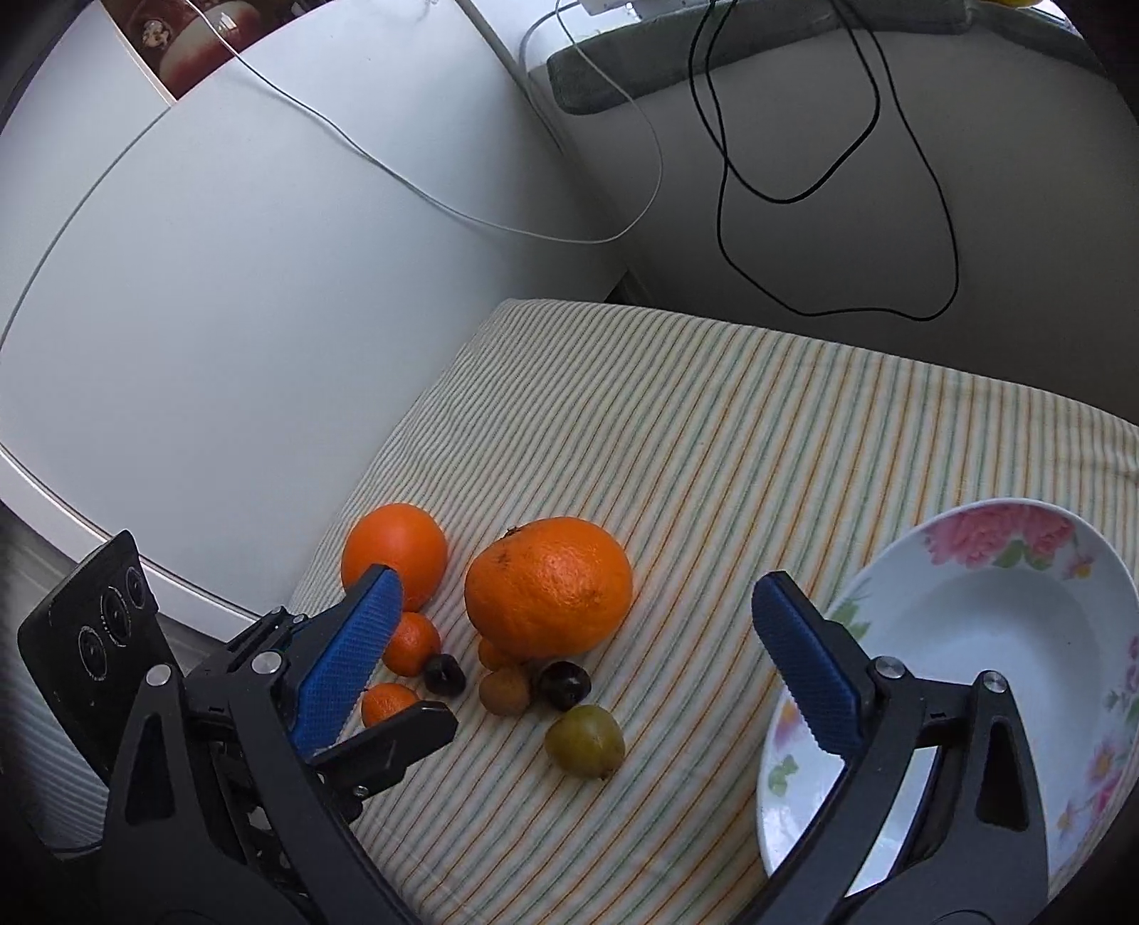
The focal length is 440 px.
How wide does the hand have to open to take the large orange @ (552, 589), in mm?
73 mm.
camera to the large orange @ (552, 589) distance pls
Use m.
0.168 m.
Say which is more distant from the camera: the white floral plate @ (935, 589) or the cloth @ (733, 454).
The cloth.
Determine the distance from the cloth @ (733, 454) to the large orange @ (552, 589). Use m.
0.112 m.
